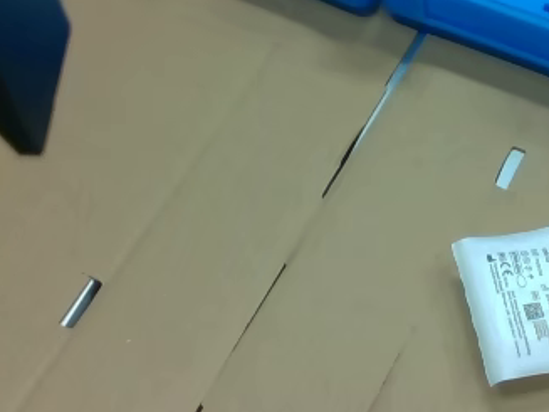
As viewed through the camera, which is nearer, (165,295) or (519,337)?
(519,337)

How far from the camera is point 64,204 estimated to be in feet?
1.862

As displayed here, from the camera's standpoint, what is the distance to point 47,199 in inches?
22.43

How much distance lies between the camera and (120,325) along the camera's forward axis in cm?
53.0

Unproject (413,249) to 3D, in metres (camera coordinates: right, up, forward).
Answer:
(0.072, -0.023, 0.533)

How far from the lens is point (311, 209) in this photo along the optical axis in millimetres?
551

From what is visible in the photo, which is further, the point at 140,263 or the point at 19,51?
the point at 140,263

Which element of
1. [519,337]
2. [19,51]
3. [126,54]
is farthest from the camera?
[126,54]

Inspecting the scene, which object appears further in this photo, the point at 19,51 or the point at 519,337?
the point at 519,337

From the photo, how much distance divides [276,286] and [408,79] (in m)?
0.146

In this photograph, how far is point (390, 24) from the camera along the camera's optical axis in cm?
60.6

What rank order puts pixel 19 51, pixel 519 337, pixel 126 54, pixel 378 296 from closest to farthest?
pixel 19 51 < pixel 519 337 < pixel 378 296 < pixel 126 54

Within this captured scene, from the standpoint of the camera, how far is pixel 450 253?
530 millimetres

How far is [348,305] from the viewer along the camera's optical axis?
20.55 inches

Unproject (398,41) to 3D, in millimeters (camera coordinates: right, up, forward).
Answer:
(72, 96, 599)

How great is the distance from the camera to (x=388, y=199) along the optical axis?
549 millimetres

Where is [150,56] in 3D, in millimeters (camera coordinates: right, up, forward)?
(-72, 87, 611)

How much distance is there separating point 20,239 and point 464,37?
26.3 centimetres

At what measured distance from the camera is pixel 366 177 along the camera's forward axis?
55.7 centimetres

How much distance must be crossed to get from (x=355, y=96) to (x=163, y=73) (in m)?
0.112

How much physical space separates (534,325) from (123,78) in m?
0.276

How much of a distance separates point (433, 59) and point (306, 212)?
12.2 centimetres

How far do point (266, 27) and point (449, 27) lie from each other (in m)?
0.110
